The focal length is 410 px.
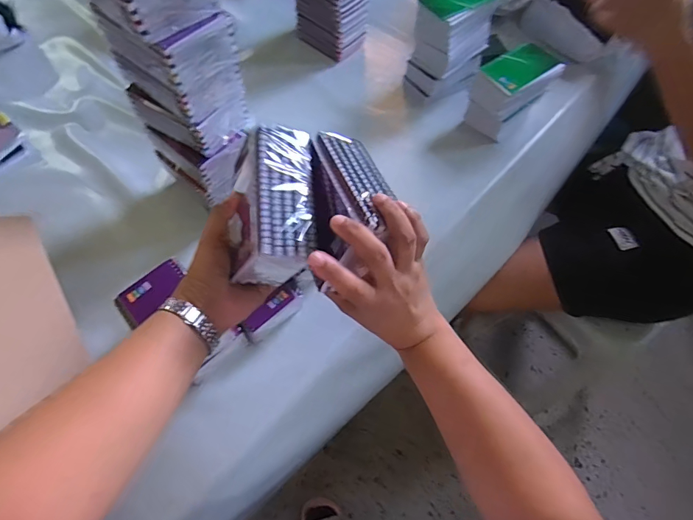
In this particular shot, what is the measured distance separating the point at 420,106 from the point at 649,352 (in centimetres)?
117.9

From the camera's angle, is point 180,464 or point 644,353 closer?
point 180,464

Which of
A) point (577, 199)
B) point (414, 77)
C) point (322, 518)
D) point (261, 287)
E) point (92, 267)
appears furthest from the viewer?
point (322, 518)

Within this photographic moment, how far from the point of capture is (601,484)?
1250 mm

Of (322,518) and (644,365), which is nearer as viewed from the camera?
(322,518)

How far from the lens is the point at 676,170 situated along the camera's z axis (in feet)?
2.29

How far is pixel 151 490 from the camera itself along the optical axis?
519mm

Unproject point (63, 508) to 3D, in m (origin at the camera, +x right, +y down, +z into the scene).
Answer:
(-0.174, 0.153, 0.254)

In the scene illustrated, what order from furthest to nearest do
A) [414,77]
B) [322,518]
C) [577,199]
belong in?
[322,518] → [577,199] → [414,77]

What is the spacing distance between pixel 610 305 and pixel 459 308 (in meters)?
0.33

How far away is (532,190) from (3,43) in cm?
113.8

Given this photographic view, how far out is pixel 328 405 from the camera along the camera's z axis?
631 millimetres

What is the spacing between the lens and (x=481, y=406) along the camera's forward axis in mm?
371

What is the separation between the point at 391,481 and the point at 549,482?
1043mm

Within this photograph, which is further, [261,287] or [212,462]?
[212,462]

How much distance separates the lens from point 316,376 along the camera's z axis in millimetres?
587

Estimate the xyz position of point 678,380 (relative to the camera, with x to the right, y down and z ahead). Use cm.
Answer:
(107.5, 39.0, 133.4)

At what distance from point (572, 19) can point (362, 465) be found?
1.28 meters

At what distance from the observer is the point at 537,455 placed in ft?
1.14

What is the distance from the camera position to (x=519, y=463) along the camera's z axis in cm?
34.4

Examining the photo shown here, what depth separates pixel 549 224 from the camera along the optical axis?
0.90 meters

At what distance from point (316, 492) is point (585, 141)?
1.19m

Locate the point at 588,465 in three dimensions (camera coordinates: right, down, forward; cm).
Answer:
(74.2, 63.2, 126.7)
